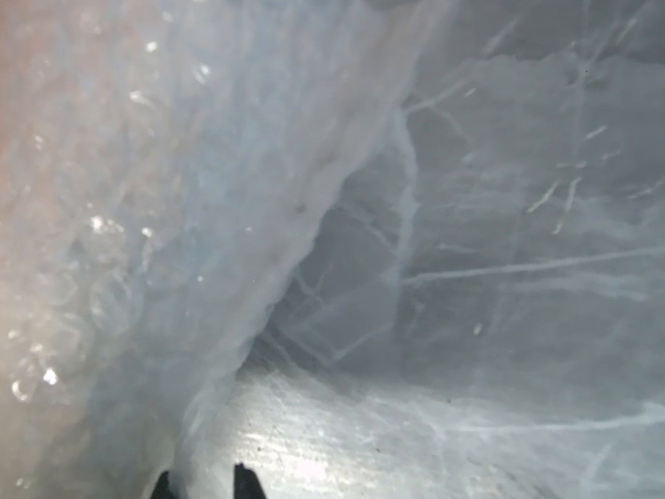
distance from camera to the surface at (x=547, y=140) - 121 millimeters.
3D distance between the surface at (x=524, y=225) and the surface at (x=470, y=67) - 38 millimeters.
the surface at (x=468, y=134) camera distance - 121 millimeters.
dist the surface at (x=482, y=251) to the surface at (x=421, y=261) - 14 millimeters.
